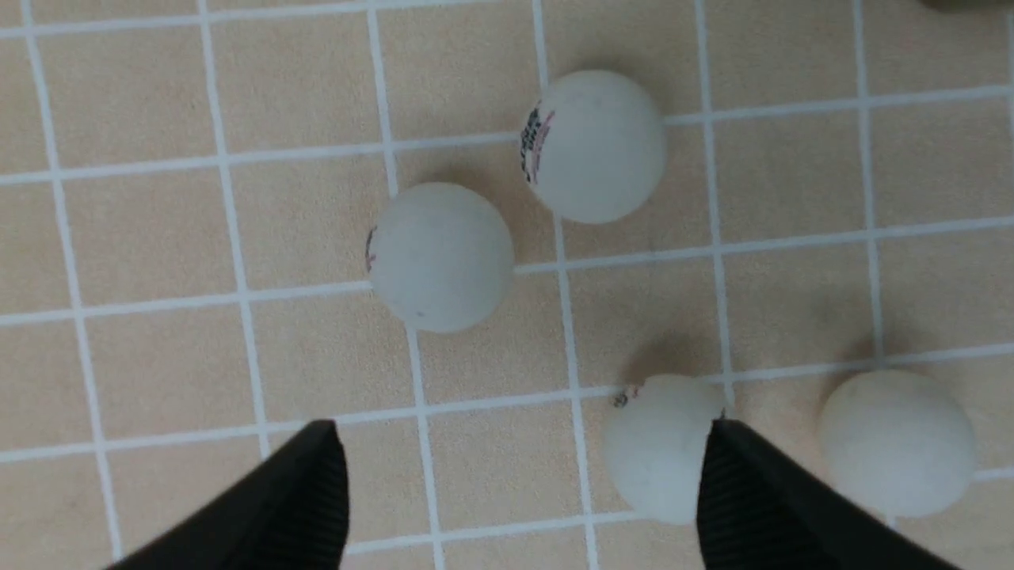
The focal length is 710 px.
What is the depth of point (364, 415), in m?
0.22
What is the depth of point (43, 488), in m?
0.21
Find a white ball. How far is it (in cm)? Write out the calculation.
Position in the image: (592, 135)
Edges: (593, 70), (593, 222)
Size in pixels = 222 - 70 = 152 px
Physical size ≈ 3.9 cm
Depth = focal length * physical size / size in pixels = 710 * 3.9 / 152 = 18.2 cm
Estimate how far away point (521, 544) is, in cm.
22.2
